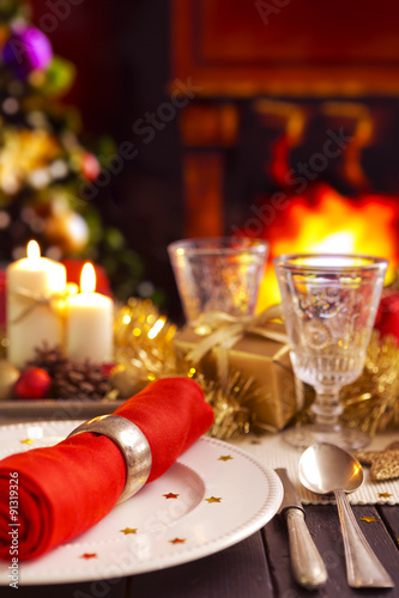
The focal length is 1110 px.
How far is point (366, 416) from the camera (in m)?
1.211
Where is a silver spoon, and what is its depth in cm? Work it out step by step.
Location: (339, 482)
Edge pixels: (319, 444), (373, 586)
Size in the image = sqrt((373 - 319)**2 + (586 - 444)**2) = 152 px
Physical size ~ 14.1 cm
Depth = focal length * physical size / size in the image = 1110 * 14.1 / 152 = 103.0 cm
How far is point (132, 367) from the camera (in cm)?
126.6
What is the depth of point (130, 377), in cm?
125.6
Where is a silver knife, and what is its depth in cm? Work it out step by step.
Location: (301, 539)
Edge pixels: (280, 468), (314, 589)
Size in the image = sqrt((314 - 280)**2 + (589 - 468)**2) = 126 px
Physical size ~ 10.2 cm
Depth = focal length * physical size / size in the image = 1110 * 10.2 / 126 = 89.9 cm
